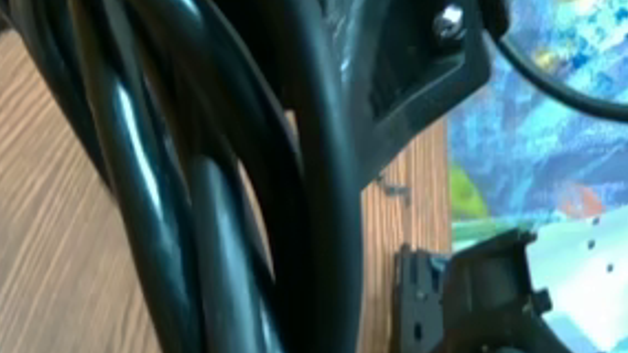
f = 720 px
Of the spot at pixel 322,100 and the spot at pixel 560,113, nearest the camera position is the spot at pixel 322,100.
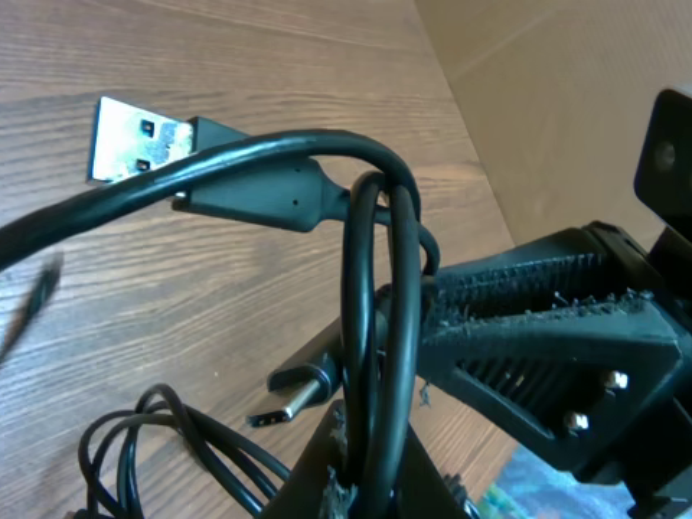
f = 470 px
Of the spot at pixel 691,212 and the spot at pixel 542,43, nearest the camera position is the spot at pixel 691,212.
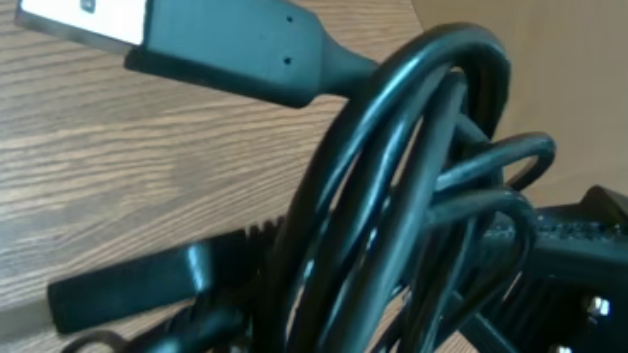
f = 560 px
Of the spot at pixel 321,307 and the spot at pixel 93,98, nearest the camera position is the spot at pixel 321,307.
